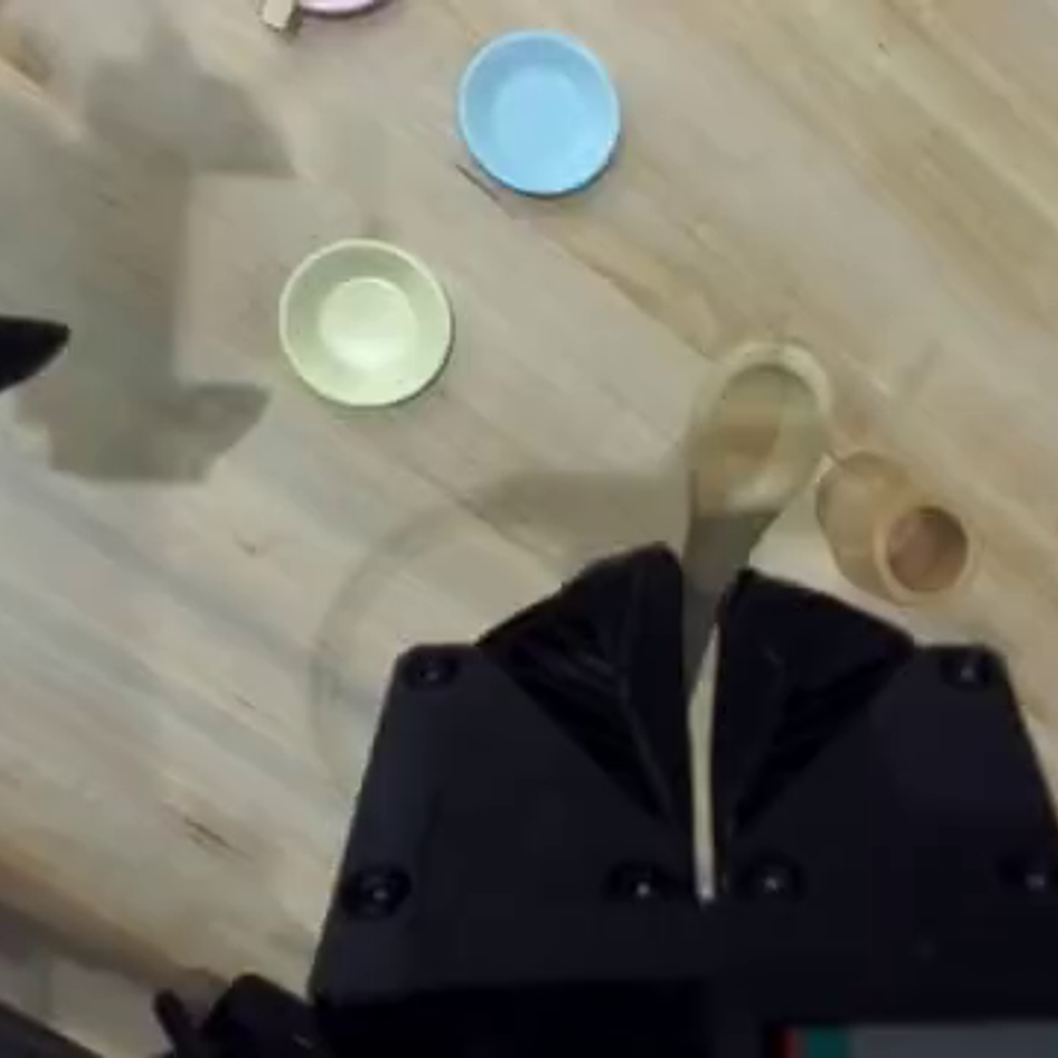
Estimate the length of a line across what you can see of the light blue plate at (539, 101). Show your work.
Actual span ≈ 7.8 cm
Opposite edges: (459, 114), (618, 114)
Apparent span = 618 − 459 = 159 px
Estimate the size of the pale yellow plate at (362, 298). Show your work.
Actual span ≈ 7.9 cm
Opposite edges: (280, 323), (451, 323)
Apparent span = 451 − 280 = 171 px
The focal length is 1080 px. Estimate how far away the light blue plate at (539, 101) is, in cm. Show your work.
Depth = focal length × actual span / apparent span = 1080 × 7.8 / 159 = 53.0 cm
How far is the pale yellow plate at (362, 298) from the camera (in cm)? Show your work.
Depth = focal length × actual span / apparent span = 1080 × 7.9 / 171 = 49.9 cm
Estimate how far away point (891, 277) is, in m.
0.584
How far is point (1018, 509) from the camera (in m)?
0.607
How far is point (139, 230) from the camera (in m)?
0.502
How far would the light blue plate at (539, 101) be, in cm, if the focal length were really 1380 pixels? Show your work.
Depth = focal length × actual span / apparent span = 1380 × 7.8 / 159 = 67.7 cm
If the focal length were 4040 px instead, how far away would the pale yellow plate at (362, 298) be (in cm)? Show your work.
Depth = focal length × actual span / apparent span = 4040 × 7.9 / 171 = 186.6 cm
